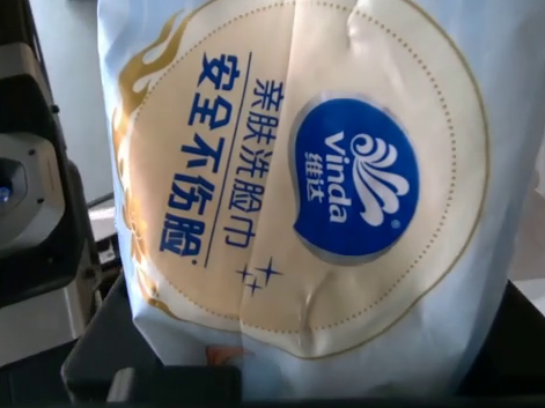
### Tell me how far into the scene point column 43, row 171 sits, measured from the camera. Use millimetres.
I'd estimate 378 millimetres.

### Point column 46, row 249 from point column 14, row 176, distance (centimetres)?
Estimated: 9 centimetres.

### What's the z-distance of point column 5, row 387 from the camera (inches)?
Approximately 12 inches.

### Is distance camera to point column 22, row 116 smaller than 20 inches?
yes

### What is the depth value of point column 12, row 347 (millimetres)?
Roughly 317 millimetres from the viewpoint.

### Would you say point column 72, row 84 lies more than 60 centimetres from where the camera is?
yes

